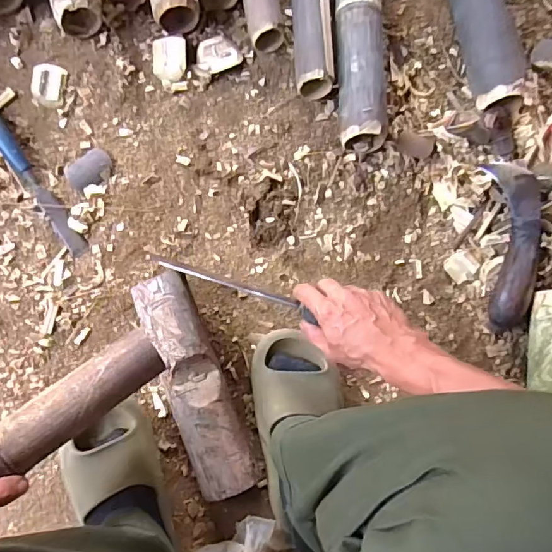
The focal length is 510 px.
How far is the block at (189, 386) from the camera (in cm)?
62.3
